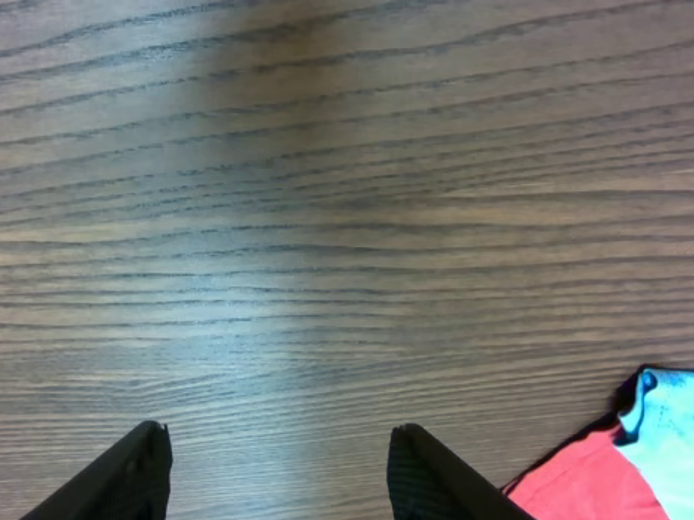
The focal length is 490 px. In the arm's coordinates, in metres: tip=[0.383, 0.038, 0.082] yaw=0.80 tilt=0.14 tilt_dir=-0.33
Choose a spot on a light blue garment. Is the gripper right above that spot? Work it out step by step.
Light blue garment: at (693, 422)
Spot straight below the gripper: (263, 235)
Error right in the image: about 0.184 m
Error up in the image: about -0.086 m
Image right, in the arm's axes = (cos(yaw), sin(yaw)) = (cos(0.80), sin(0.80)) = (0.697, 0.717)
Image up, in the arm's axes = (-sin(yaw), cos(yaw)) = (-0.717, 0.697)
Move = error right * image right + error up * image up = 0.184 * (0.697, 0.717) + (-0.086) * (-0.717, 0.697) = (0.190, 0.072) m
Target = tip + move = (0.383, 0.038) + (0.190, 0.072) = (0.573, 0.110) m
Length of the move = sqrt(0.190^2 + 0.072^2) = 0.203 m
Lined up (within 0.02 m)? 0.203 >= 0.02, so no
